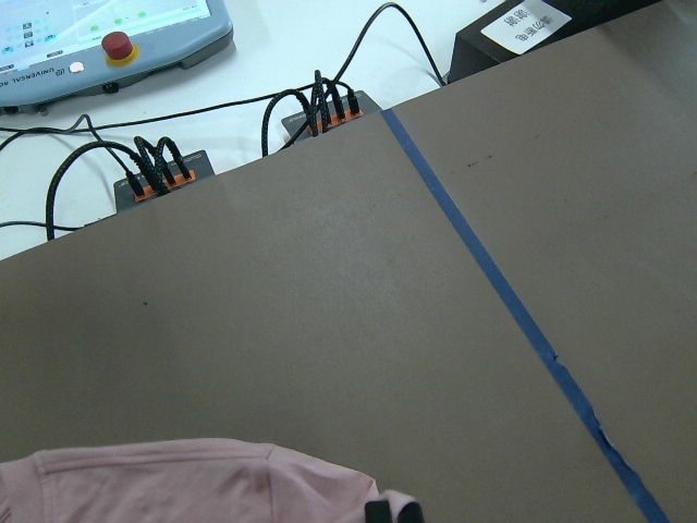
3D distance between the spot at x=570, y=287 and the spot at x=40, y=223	46.1 centimeters
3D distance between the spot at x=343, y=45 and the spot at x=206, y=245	34.4 centimeters
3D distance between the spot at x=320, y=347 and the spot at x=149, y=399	10.6 centimeters
